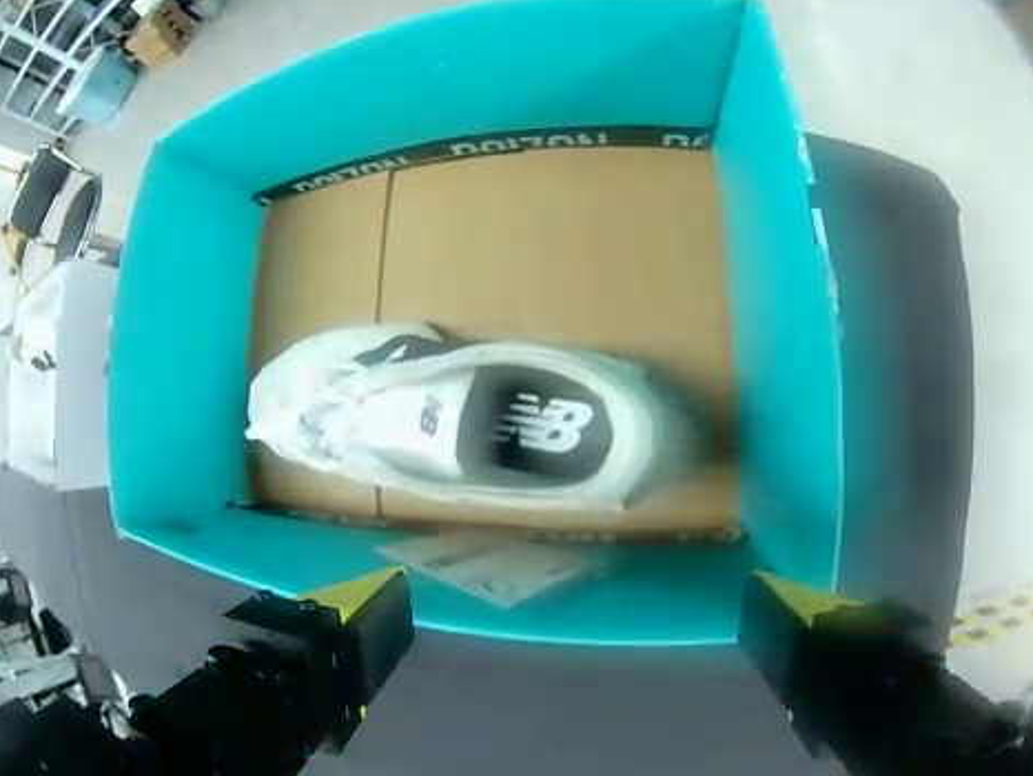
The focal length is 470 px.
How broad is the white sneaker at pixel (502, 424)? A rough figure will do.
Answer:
8 cm.
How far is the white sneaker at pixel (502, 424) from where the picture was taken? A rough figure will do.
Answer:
25 cm.
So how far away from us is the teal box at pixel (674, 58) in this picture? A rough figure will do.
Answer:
20 cm.
